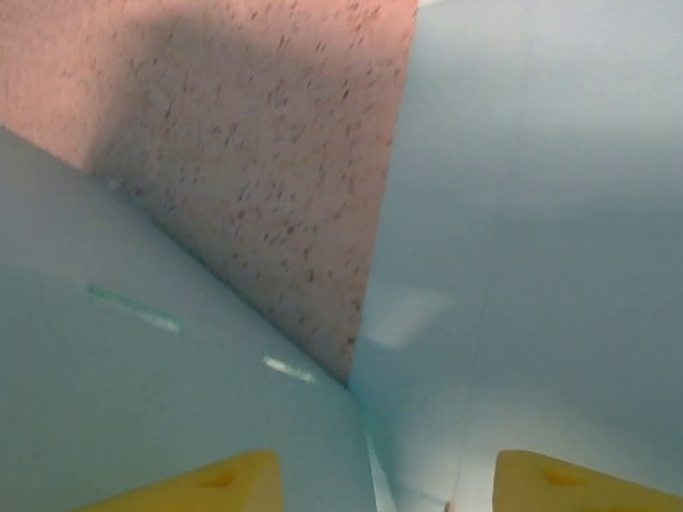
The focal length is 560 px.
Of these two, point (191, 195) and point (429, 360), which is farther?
point (191, 195)

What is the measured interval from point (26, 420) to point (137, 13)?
290 millimetres

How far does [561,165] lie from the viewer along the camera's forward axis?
0.448 feet

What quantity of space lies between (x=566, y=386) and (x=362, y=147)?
0.322ft

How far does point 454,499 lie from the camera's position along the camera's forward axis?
0.441 feet

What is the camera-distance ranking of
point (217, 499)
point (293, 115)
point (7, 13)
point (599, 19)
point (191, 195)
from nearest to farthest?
point (217, 499) < point (599, 19) < point (293, 115) < point (191, 195) < point (7, 13)

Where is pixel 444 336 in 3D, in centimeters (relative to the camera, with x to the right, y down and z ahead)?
(2.7, 2.1, 14.7)

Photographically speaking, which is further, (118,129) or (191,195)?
(118,129)

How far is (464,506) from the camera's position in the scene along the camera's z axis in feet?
0.43

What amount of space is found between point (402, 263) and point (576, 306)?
52 millimetres

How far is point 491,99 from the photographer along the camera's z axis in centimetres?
15.4

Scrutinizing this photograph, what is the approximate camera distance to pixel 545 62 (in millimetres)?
146

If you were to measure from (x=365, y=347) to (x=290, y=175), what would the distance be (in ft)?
0.24

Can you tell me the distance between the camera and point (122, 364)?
0.323 feet

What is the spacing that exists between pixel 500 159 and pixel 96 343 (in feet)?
0.35

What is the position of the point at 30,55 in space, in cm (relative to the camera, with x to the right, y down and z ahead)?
(-22.0, -14.2, 41.4)

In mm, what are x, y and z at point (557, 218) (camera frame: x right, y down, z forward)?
(53, -9, 134)

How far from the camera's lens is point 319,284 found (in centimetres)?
18.1

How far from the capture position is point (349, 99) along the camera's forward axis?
0.19 metres

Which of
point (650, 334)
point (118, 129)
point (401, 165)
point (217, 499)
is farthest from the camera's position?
point (118, 129)

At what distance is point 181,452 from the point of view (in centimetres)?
10.2

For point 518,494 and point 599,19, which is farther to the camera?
point 599,19
